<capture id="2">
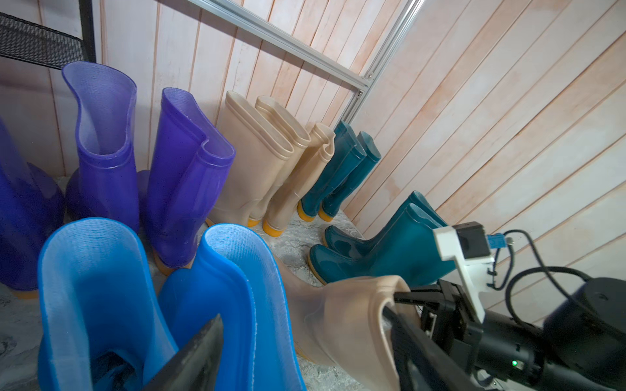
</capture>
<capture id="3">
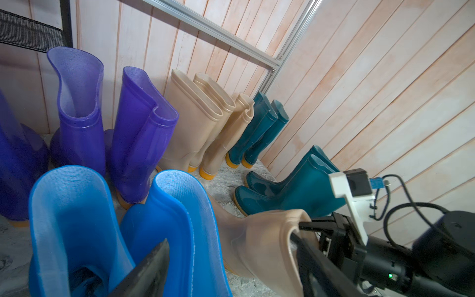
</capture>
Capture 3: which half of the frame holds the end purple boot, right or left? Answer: Left.
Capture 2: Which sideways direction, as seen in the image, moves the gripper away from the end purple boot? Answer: Right.
